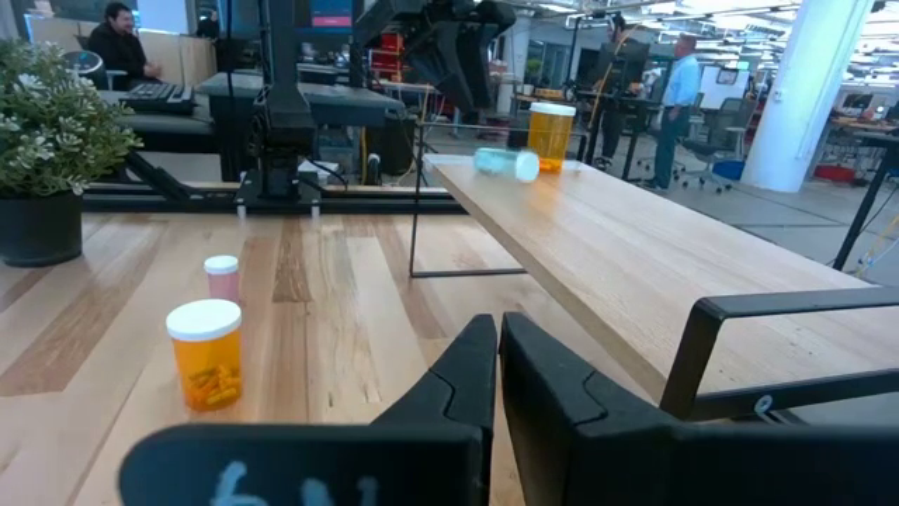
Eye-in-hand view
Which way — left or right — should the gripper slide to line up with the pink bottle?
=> left
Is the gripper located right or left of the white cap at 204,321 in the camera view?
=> right
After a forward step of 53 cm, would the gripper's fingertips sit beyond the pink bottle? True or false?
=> true
